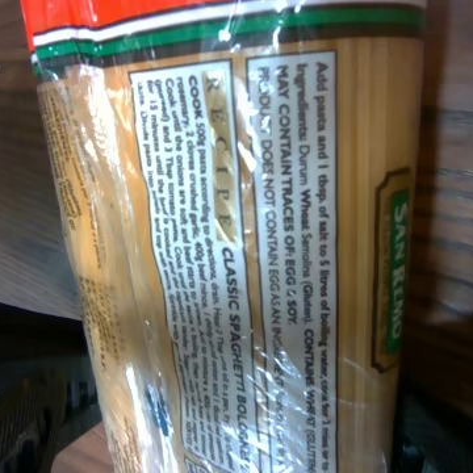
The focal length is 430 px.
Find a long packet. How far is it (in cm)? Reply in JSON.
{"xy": [230, 107], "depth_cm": 6.0}
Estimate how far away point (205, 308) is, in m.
0.071
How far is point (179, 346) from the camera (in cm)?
7.6
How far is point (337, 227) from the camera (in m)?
0.061
